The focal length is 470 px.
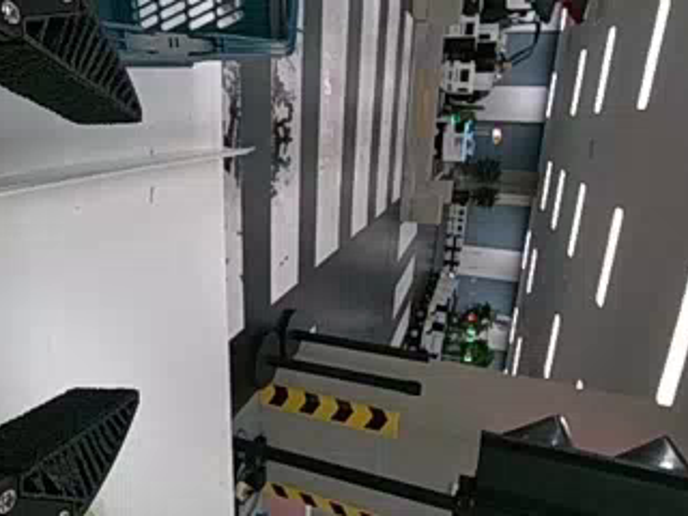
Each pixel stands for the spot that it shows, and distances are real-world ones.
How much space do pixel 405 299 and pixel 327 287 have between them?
15.929ft

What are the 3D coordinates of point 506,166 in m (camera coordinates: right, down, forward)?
(4.709, -2.673, 13.894)

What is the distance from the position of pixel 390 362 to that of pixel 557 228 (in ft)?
25.609

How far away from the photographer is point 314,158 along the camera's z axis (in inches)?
120.31

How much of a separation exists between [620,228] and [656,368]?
2.119 m

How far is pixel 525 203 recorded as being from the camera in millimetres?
13918

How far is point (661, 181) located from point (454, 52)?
4.939 m

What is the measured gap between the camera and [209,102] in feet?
1.744

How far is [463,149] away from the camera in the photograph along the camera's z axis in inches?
354.27

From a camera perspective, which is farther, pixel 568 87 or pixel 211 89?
pixel 568 87

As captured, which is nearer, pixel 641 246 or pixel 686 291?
pixel 686 291

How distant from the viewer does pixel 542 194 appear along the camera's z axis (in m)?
12.320

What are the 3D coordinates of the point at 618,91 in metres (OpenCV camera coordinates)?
(3.763, -2.301, 6.614)

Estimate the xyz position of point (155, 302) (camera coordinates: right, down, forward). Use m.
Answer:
(-0.201, 0.047, 0.487)

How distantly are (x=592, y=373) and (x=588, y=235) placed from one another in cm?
224.6

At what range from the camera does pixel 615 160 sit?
20.741 feet

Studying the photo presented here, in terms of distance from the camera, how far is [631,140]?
575.5cm

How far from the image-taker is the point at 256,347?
100.88 inches

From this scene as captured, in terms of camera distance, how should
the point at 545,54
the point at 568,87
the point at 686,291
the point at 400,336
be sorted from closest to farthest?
the point at 686,291
the point at 400,336
the point at 568,87
the point at 545,54

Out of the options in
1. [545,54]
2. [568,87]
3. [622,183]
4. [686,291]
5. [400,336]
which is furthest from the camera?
[545,54]

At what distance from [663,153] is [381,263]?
3.067 m

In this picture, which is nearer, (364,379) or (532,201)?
(364,379)

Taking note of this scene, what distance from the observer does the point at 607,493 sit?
1543 millimetres
